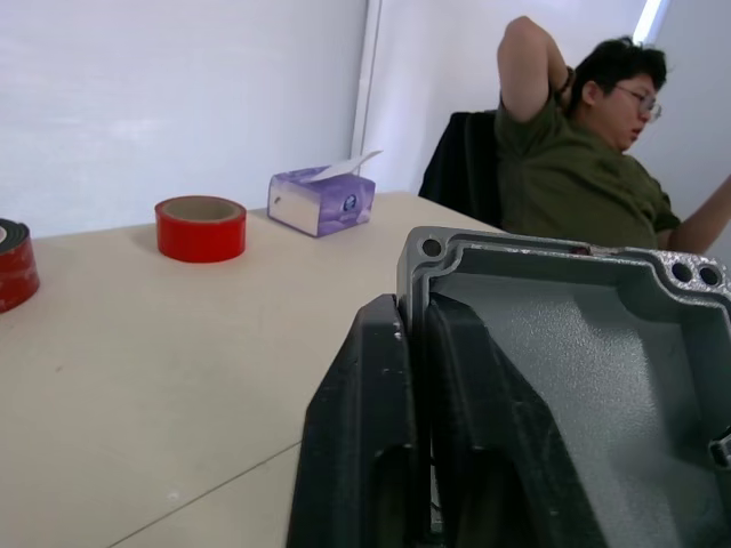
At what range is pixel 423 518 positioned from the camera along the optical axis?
63 mm

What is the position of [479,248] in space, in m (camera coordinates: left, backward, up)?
(-0.025, -0.100, 0.006)

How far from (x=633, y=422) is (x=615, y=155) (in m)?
1.003

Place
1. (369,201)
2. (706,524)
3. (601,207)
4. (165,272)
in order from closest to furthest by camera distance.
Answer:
1. (706,524)
2. (165,272)
3. (369,201)
4. (601,207)

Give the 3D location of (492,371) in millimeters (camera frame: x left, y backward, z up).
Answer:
(-18, -65, -14)

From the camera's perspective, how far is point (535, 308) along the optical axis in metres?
0.106

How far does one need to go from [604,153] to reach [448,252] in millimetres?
997

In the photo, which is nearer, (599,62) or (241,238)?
(241,238)

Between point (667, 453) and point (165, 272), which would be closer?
point (667, 453)

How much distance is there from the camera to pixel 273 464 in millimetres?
269

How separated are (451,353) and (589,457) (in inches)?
1.98

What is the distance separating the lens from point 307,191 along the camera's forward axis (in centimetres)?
58.5

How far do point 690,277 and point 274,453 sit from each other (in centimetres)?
24.2

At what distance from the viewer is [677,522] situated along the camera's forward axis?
0.088 meters

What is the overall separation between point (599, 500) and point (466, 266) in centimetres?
5.5

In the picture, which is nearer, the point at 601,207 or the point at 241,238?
the point at 241,238

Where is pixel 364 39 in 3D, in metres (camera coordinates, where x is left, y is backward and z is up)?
(0.001, -0.828, 0.434)

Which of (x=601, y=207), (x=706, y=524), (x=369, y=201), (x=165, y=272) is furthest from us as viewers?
(x=601, y=207)

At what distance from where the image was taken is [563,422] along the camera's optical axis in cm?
9.6

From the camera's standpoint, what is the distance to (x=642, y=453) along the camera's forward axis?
0.095 m

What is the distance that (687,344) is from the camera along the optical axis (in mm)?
107

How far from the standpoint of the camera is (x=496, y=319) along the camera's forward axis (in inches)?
4.08

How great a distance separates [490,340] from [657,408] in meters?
0.058
